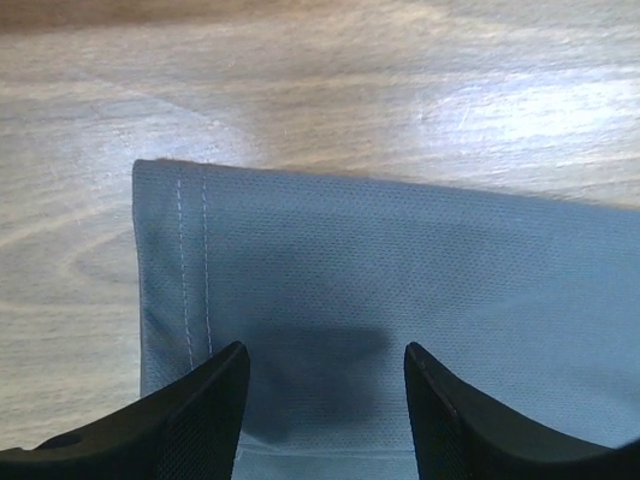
[INFO] the grey cloth near (x=579, y=313) L-R distance from jaws: Right 8.8 cm
[INFO] the grey cloth near (x=579, y=313) depth along approach from the gripper tips: 1.8 cm
